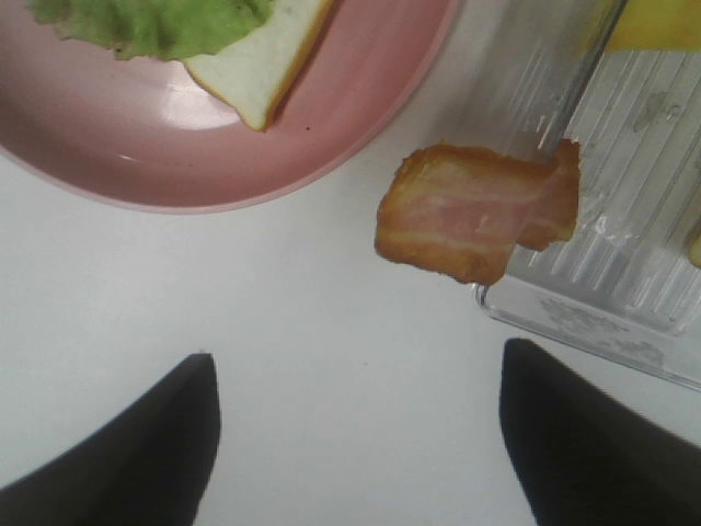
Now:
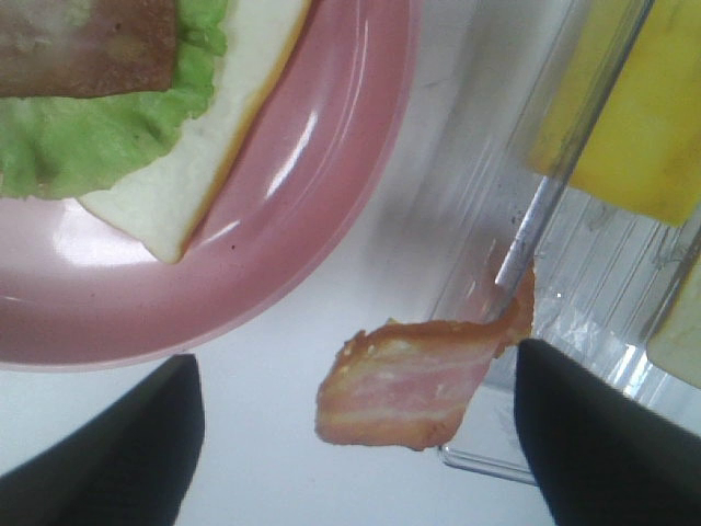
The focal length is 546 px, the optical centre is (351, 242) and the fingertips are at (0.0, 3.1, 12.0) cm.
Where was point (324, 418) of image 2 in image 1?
[382, 232]
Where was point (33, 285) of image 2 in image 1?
[144, 148]
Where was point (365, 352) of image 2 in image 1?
[419, 171]
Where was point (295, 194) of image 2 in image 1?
[362, 81]
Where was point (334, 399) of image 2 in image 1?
[391, 216]
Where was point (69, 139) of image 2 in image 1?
[186, 10]
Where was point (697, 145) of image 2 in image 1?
out of view
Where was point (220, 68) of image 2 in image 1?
out of view
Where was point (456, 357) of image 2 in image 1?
[499, 190]
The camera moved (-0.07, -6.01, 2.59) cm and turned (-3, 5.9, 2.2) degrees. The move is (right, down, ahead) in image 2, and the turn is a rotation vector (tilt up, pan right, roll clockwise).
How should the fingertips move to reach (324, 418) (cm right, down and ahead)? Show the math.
Match in image 1: (382, 232)
Lens distortion: small
With the camera's turn undone = (382, 232) rotated by (3, -5.9, -2.2) degrees = (325, 203)
Shift in y = 203 − 418 = -215 px
Pixels from centre = 203 − 242 = -39 px
Depth = (focal length × move down − pixels from centre × move ahead) / shift = (546 × (-6.01) − (-39) × 2.59) / (-215) = (-3281.46 − (-101.01)) / (-215) = -3180.45 / (-215) = 14.8 cm
Right of the camera = (x − centre x) × depth / focal length = (324 − 351) × 14.8 / 546 = -0.7 cm
Down from the camera = (y − centre y) × depth / focal length = (418 − 242) × 14.8 / 546 = 4.8 cm
Offset = (right, down, depth) − fingertips = (-0.7, 4.8, 14.8) − (0.0, 3.1, 12.0) = (-0.7, 1.7, 2.8) cm
Between the fingers? no
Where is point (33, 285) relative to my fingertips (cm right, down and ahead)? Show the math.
Match in image 1: (144, 148)
Lens distortion: small
With the camera's turn undone = (144, 148) rotated by (3, -5.9, -2.2) degrees = (70, 123)
Shift in y = 123 − 285 = -162 px
Pixels from centre = 123 − 242 = -119 px
Depth = (focal length × move down − pixels from centre × move ahead) / shift = (546 × (-6.01) − (-119) × 2.59) / (-162) = (-3281.46 − (-308.21)) / (-162) = -2973.25 / (-162) = 18.4 cm
Right of the camera ≈ -10.6 cm
Down from the camera ≈ 1.4 cm
Offset = (right, down, depth) − fingertips = (-10.6, 1.4, 18.4) − (0.0, 3.1, 12.0) = (-10.6, -1.7, 6.4) cm
Between the fingers? no
